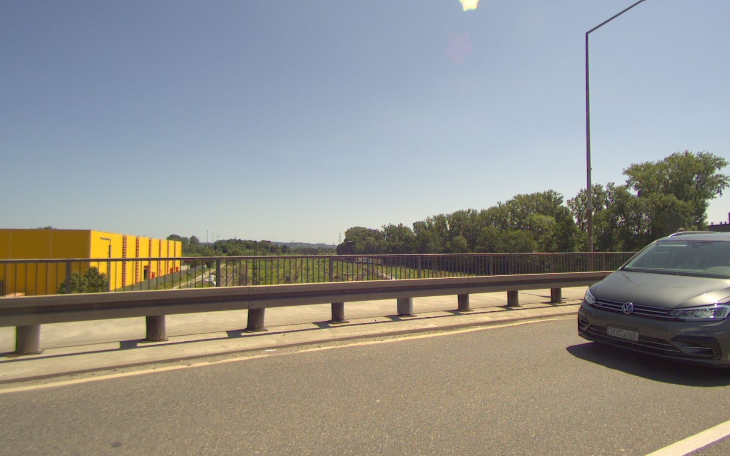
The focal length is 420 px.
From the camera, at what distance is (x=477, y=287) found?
7.92 meters

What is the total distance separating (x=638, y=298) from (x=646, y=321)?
1.21ft

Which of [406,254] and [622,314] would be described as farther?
[406,254]

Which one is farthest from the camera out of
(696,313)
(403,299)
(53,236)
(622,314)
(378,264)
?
(53,236)

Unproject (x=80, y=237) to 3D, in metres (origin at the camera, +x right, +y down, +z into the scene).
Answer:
(-53.87, 1.77, 80.34)

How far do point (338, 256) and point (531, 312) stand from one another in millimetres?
4281

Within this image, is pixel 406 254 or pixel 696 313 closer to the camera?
pixel 696 313

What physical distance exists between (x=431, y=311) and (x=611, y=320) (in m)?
3.00

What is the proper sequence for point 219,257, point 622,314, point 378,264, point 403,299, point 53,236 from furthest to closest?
point 53,236
point 378,264
point 219,257
point 403,299
point 622,314

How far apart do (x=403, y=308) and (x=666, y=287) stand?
3.81m

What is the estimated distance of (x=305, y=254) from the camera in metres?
9.47

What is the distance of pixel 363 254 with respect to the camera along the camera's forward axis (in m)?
10.1

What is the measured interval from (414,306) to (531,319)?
85.1 inches

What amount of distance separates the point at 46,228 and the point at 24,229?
345 cm

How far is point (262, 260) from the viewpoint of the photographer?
905cm

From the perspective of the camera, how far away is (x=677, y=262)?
699 centimetres

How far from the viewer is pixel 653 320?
532 cm

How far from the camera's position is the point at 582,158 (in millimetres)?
14523

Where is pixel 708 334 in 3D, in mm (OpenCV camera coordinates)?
(3939, 1174, 4790)

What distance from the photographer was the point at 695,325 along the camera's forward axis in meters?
4.84

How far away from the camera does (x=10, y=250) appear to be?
77235 millimetres

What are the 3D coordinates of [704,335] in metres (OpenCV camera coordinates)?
(3.89, 1.19, 4.79)

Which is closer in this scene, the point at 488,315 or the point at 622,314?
the point at 622,314
